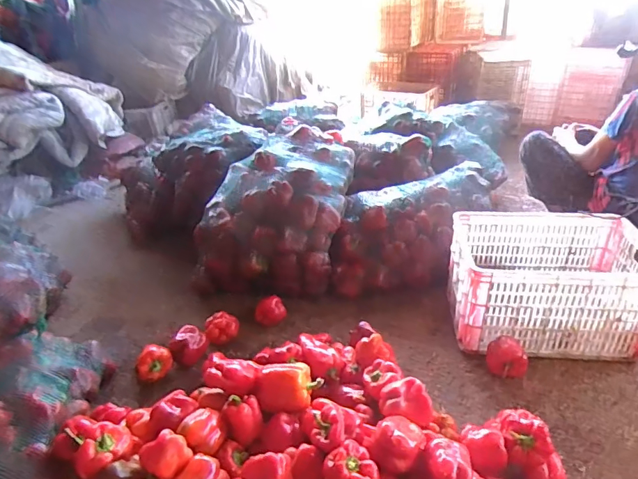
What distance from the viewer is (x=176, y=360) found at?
4.201 ft

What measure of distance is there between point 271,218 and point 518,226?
2.628ft

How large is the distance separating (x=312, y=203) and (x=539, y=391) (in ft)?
2.819

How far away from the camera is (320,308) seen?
1494 mm

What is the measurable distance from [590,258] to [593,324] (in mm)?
335

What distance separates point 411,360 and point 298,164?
77.9 centimetres

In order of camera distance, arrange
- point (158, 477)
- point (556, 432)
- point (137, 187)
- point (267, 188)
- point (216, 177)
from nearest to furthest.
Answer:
point (158, 477) → point (556, 432) → point (267, 188) → point (216, 177) → point (137, 187)

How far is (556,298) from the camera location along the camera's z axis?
1.184 metres

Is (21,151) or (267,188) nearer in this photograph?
(267,188)

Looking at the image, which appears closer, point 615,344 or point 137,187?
point 615,344

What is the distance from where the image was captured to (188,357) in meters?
1.286

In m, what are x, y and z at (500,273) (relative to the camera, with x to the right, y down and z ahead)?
(0.472, 0.088, 1.181)

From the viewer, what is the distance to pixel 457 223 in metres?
1.436

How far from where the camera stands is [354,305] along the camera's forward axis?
150.1cm

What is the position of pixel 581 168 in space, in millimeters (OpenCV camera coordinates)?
(960, -261, 1658)

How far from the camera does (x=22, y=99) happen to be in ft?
7.723

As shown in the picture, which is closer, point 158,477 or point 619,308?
point 158,477

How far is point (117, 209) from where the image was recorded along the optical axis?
2.222 m

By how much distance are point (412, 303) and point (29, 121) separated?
84.75 inches

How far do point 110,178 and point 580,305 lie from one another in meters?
2.354

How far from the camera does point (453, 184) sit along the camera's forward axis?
1.724 meters

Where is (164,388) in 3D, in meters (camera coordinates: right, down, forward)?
(-0.442, 0.424, 1.294)

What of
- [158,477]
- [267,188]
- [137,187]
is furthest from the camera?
[137,187]
